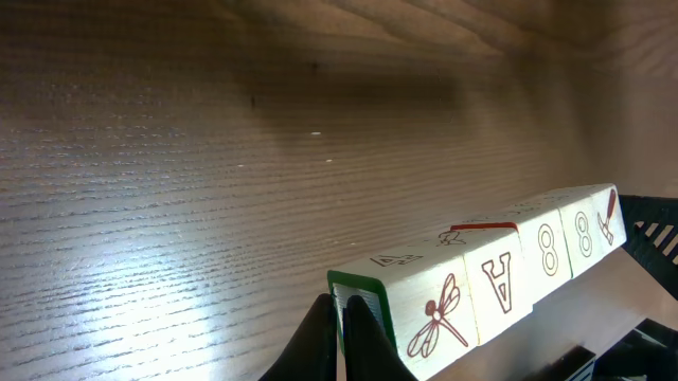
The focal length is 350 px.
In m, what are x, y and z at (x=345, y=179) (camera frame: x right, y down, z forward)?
(0.003, -0.007, 0.207)

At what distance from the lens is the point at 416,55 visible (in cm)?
21.5

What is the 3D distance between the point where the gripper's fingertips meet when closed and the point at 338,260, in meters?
0.124

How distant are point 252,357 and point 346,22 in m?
0.196

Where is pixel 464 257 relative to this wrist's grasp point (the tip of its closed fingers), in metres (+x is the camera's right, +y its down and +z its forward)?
(0.040, -0.013, 0.012)

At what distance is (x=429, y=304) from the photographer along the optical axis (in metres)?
0.097

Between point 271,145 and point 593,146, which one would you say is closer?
point 271,145

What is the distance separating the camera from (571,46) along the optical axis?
1.018 ft

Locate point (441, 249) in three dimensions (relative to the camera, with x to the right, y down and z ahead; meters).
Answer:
(0.033, 0.019, 0.115)

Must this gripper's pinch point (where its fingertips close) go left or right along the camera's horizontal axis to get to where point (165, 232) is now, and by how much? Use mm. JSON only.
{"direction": "left", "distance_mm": 80}

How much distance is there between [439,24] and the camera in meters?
0.219

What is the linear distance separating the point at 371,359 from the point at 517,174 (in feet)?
0.978

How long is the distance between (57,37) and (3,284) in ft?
0.313

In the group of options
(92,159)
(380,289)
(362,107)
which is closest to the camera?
(380,289)

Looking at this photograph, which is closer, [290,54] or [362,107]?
[290,54]

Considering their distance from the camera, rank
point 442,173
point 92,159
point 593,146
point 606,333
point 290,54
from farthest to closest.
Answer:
point 606,333 → point 593,146 → point 442,173 → point 290,54 → point 92,159

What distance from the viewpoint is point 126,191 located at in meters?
0.146

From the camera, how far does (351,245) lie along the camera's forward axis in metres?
0.221

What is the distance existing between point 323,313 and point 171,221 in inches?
4.31

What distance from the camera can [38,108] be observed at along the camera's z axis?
124mm

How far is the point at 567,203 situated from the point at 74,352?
0.225m

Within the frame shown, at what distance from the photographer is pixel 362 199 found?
8.58 inches

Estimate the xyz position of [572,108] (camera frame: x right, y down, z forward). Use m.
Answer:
(0.230, -0.082, 0.338)

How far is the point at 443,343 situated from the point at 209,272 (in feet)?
0.403

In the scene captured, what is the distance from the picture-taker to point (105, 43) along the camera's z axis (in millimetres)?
130

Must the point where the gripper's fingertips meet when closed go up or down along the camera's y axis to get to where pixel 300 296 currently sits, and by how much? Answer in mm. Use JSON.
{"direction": "down", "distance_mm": 31}
